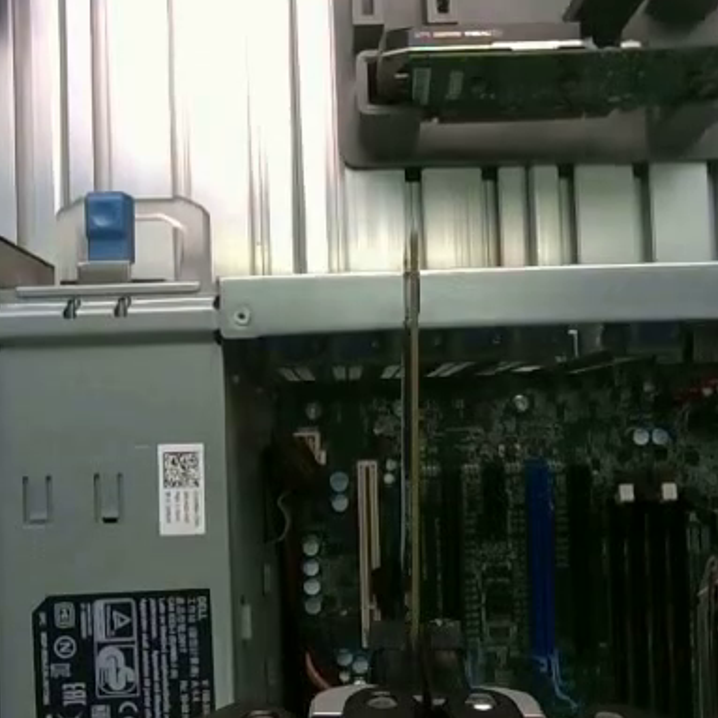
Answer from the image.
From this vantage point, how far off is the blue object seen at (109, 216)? 21.3 cm
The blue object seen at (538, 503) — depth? 35.4 cm
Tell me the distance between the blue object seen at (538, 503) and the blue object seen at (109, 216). 23.3 cm
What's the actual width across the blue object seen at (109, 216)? 1.4 cm
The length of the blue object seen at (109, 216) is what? 1.9 cm
